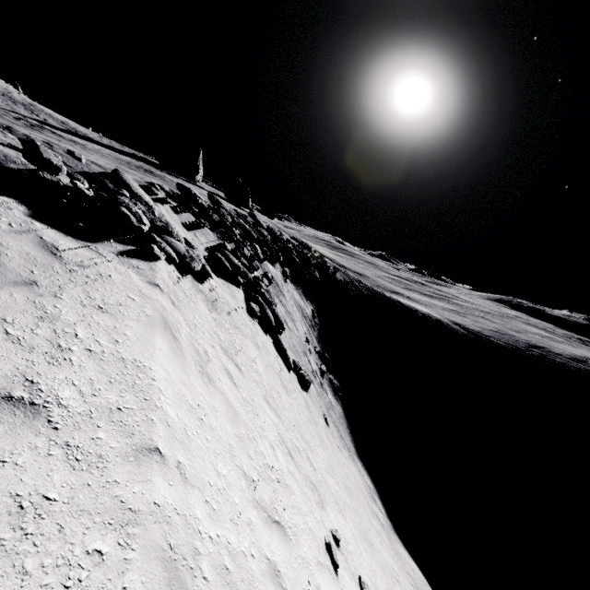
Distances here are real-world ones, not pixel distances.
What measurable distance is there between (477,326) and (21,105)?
8784 centimetres

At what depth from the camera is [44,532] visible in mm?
2385

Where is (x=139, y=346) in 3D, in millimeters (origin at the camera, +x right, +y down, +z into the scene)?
(-2563, 844, 4867)

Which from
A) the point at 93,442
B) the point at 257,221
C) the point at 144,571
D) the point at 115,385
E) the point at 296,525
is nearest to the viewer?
the point at 144,571

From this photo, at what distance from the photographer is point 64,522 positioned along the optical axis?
2.52m

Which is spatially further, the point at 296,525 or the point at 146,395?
the point at 296,525

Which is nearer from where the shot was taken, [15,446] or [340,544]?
[15,446]

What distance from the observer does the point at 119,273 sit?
6.17m

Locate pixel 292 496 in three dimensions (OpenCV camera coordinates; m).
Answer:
(-0.06, 4.81, 7.04)

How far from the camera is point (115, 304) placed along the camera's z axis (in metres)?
5.28

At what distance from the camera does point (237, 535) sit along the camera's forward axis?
13.8ft

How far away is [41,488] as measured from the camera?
8.48 feet

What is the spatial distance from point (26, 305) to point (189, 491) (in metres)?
3.28

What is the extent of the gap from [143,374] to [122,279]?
2.55 metres

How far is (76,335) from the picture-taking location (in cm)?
416

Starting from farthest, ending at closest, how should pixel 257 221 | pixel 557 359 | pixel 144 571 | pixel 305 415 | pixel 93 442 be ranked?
1. pixel 557 359
2. pixel 257 221
3. pixel 305 415
4. pixel 93 442
5. pixel 144 571

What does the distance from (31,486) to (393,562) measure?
56.3ft

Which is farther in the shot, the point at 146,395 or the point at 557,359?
the point at 557,359

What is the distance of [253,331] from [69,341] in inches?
343

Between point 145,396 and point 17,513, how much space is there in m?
1.81

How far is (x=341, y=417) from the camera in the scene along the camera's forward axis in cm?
2067

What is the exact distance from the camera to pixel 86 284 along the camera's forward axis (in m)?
5.15

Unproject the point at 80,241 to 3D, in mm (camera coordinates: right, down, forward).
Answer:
(-4544, -1143, 6254)
